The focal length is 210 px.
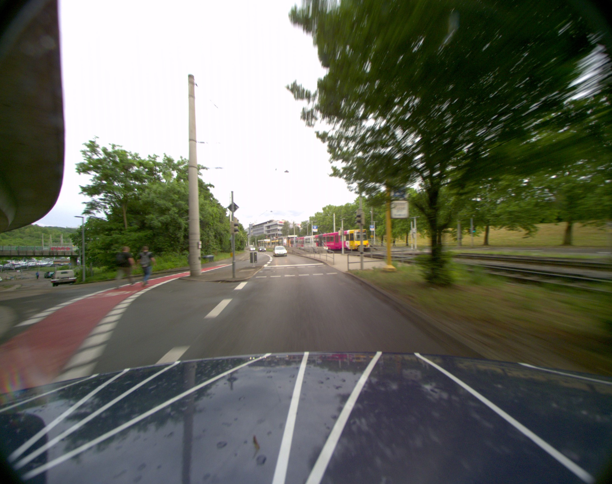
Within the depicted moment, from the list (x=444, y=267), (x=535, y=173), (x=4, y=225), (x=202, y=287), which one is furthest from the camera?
(x=4, y=225)

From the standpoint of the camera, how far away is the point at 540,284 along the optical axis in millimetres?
7600

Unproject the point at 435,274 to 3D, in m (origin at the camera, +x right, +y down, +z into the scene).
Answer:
(3.48, 0.83, 5.82)

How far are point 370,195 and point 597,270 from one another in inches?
406

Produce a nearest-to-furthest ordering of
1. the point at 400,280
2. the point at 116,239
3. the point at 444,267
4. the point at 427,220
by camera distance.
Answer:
the point at 444,267 → the point at 427,220 → the point at 400,280 → the point at 116,239

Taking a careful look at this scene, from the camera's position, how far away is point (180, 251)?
79.8 ft

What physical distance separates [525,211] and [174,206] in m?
37.8

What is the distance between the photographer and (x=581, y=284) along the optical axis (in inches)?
267

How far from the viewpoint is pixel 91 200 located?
69.7ft

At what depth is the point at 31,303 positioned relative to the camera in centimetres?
800

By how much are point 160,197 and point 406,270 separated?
21356 mm

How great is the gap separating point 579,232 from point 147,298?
181ft

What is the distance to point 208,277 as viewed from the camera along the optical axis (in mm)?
11990

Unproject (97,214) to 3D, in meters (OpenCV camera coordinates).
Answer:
(-21.56, -3.09, 22.07)

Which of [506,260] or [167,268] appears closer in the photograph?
[506,260]

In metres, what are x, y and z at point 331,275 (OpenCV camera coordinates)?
(1.23, 1.58, 11.00)

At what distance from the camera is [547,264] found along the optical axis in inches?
478

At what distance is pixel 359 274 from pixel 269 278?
4481mm

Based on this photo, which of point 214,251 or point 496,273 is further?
point 214,251

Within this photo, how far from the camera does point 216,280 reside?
10.9m

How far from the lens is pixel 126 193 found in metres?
20.8

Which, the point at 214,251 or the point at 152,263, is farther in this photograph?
the point at 214,251

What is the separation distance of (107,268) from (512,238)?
64.5 m
